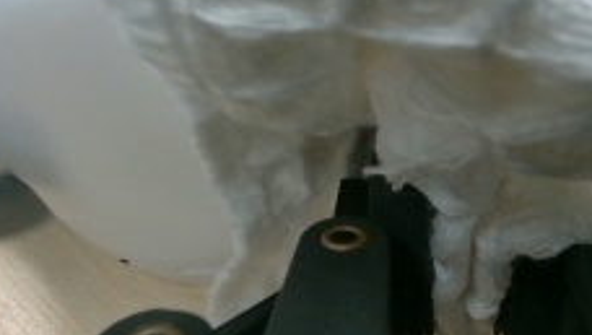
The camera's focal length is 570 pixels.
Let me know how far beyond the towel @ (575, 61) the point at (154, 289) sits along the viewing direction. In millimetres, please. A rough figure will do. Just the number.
114

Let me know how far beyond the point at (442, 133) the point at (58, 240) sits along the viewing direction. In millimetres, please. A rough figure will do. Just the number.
109

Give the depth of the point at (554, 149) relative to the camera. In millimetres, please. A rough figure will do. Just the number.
58

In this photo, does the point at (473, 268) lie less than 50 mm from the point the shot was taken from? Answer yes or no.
No

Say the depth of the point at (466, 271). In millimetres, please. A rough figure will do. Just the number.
76

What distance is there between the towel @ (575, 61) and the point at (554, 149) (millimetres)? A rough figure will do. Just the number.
12

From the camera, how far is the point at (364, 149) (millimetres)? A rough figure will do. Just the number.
80

